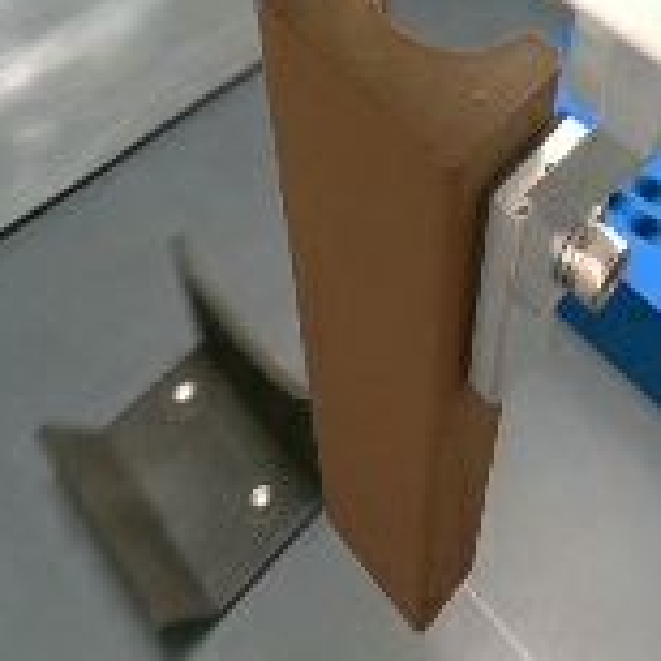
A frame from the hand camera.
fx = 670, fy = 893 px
1. How far off is pixel <521, 341> from whoever took this picture?
12.5 centimetres
2. Measure how far pixel <148, 229> and pixel <191, 160> are from each other.
6.1 centimetres
3. Identify whichever of pixel <118, 379> and pixel <191, 160> lies farther from the camera.
pixel <191, 160>
4. does pixel <148, 229> sit further than 20 centimetres away from the lens
yes
